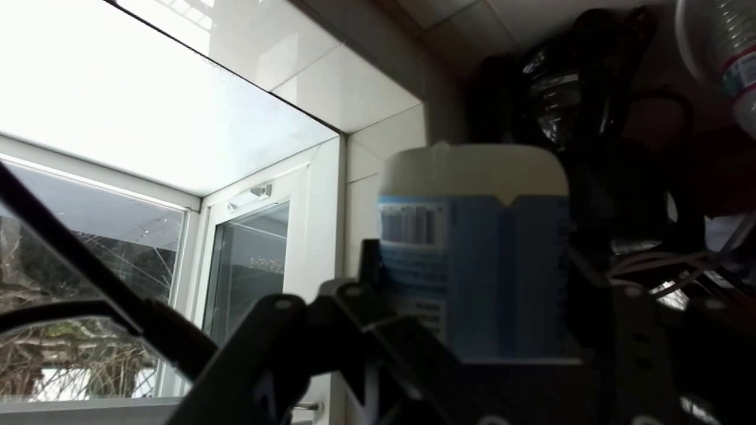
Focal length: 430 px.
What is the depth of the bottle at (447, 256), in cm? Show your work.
Real span ~ 5.6 cm
Opposite edges: (383, 260), (564, 249)
Span in pixels = sqrt((564 - 383)**2 + (260 - 249)**2) = 181 px
Distance = focal length * real span / span in pixels = 430 * 5.6 / 181 = 13.3 cm
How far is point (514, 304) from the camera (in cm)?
12.6
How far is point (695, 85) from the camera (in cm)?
57.0
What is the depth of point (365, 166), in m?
0.52
